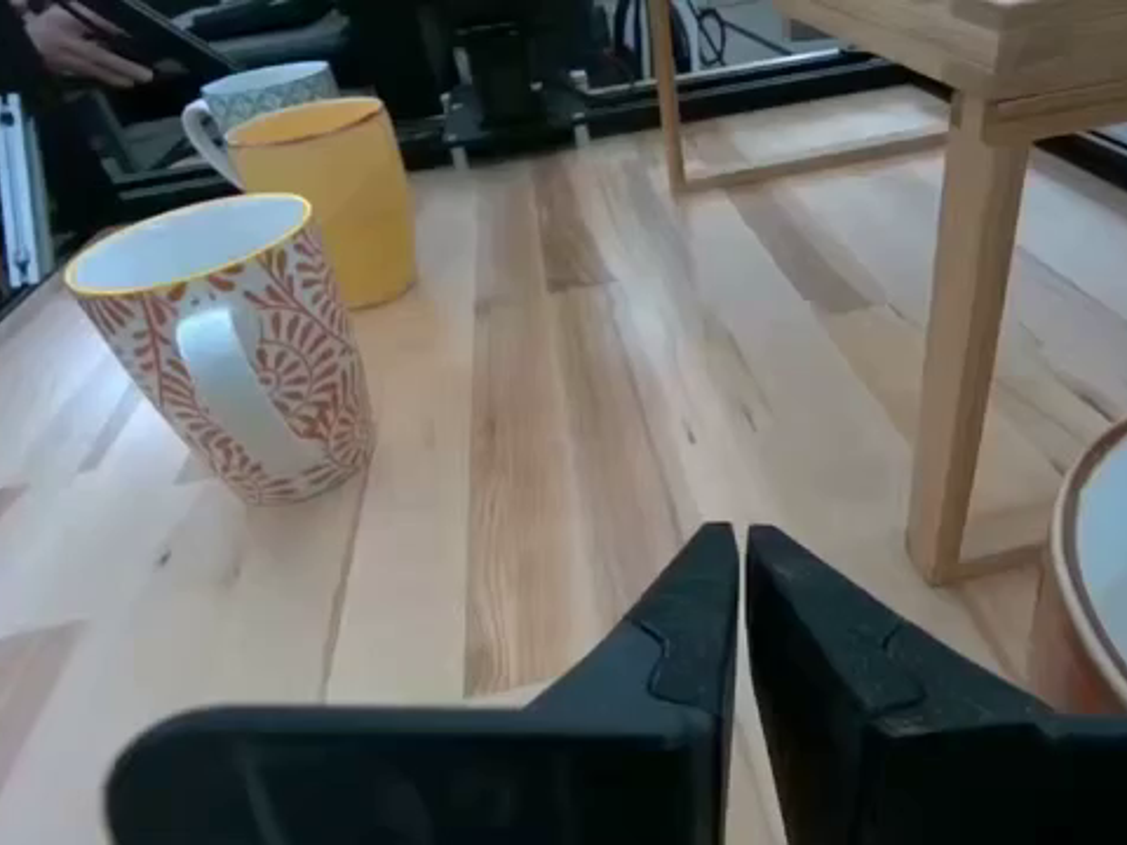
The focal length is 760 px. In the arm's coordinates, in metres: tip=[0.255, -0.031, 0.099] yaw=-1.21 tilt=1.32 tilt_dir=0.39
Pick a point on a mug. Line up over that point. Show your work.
Mug: at (203, 289)
Spot straight below the gripper: below the picture
Offset right in the picture ≈ -0.174 m
Offset up in the picture ≈ 0.159 m
Picture right, in the arm's axes = (cos(yaw), sin(yaw)) = (cos(-1.21), sin(-1.21)) = (0.353, -0.936)
Picture up, in the arm's axes = (-sin(yaw), cos(yaw)) = (0.936, 0.353)
Move = offset right × picture right + offset up × picture up = -0.174 × (0.353, -0.936) + 0.159 × (0.936, 0.353) = (0.087, 0.219) m
New position = tip + move = (0.255, -0.031) + (0.087, 0.219) = (0.342, 0.188) m
Distance to move = √(0.087² + 0.219²) = 0.236 m
Already lined up (within 0.02 m)? 0.236 ≥ 0.02, so no
